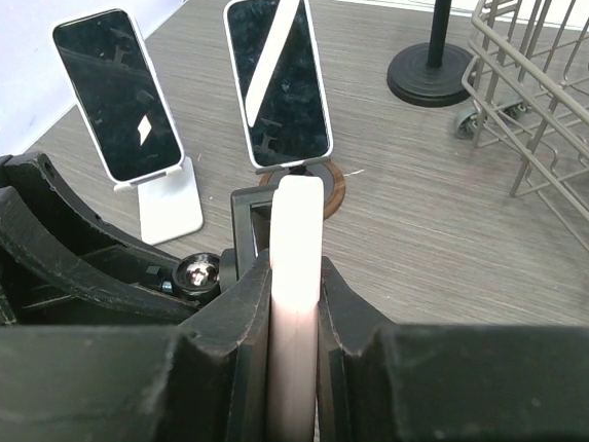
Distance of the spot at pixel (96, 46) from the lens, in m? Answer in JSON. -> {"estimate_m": 0.356}
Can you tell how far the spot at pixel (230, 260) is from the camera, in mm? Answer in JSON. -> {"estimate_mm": 172}
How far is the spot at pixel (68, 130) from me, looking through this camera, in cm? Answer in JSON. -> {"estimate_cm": 54.9}
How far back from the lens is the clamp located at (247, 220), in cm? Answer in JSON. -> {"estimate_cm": 16.8}
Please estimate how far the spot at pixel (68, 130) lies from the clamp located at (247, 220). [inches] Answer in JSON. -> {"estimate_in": 19.4}
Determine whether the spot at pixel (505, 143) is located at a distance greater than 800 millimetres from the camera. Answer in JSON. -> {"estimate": false}
